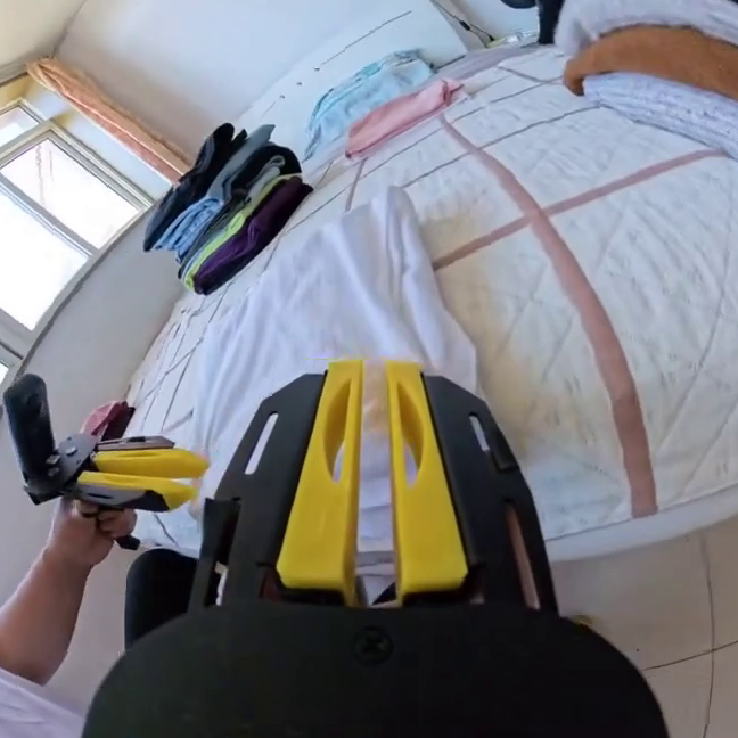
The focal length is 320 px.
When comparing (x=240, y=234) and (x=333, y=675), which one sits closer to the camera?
(x=333, y=675)

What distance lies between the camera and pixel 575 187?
14.8 cm

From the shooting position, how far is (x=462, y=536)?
0.203ft

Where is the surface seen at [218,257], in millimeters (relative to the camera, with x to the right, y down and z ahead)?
(-343, -259, 669)

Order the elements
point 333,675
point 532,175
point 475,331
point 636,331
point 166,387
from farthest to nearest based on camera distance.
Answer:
point 166,387, point 532,175, point 475,331, point 636,331, point 333,675

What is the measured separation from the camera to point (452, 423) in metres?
0.089

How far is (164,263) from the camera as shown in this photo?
1.430 meters

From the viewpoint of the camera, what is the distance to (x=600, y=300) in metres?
0.110

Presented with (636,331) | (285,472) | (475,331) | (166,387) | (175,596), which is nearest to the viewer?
(285,472)

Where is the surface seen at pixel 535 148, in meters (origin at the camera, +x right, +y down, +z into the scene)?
(0.129, -0.180, 0.203)

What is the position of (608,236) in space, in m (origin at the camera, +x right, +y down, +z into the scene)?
(0.111, -0.066, 0.118)

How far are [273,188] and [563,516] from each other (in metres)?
0.769

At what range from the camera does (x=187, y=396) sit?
1.267 ft

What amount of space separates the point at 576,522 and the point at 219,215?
0.734m

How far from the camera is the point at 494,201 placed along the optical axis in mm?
188

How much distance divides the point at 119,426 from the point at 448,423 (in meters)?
0.914

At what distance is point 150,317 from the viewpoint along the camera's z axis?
1.271m

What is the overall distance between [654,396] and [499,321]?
0.074m

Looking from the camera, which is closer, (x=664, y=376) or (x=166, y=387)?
(x=664, y=376)

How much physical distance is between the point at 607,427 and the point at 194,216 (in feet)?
2.473

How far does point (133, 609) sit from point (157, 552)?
0.355 ft

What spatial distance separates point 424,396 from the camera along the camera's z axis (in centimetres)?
10.1
